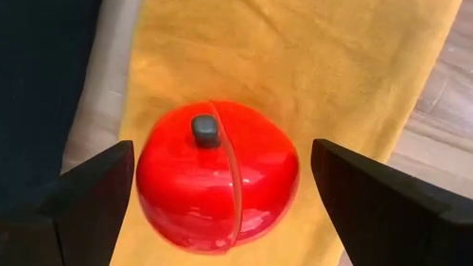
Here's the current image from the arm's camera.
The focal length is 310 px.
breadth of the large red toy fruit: 0.051 metres
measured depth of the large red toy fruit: 0.095 metres
